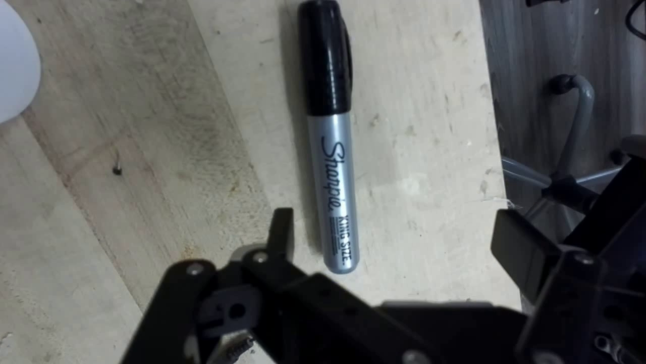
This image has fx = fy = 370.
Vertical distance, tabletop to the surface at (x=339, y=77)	0.018 meters
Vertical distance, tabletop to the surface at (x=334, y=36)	0.018 meters
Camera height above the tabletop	0.194 meters
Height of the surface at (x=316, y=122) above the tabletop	0.017 meters
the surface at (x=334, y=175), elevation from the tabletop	0.018 meters
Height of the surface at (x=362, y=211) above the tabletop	0.000 meters
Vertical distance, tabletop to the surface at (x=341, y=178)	0.018 meters
